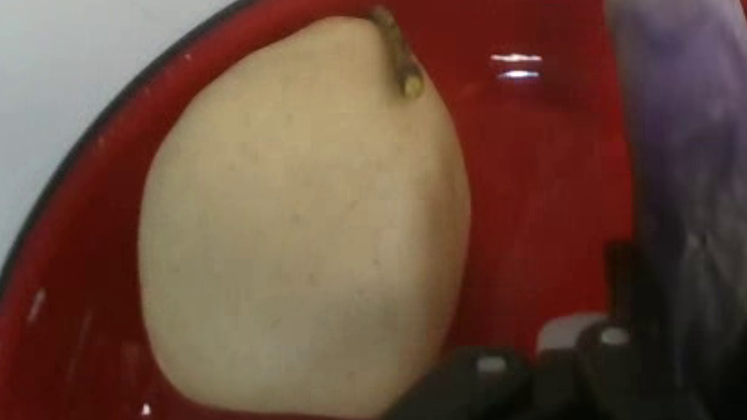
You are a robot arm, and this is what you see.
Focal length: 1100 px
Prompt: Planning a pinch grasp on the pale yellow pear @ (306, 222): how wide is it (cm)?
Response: 6.8 centimeters.

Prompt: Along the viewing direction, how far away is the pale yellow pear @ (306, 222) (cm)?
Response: 21.7 centimeters.

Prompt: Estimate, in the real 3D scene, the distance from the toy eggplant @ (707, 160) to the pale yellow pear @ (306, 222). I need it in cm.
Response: 9.1 centimeters.

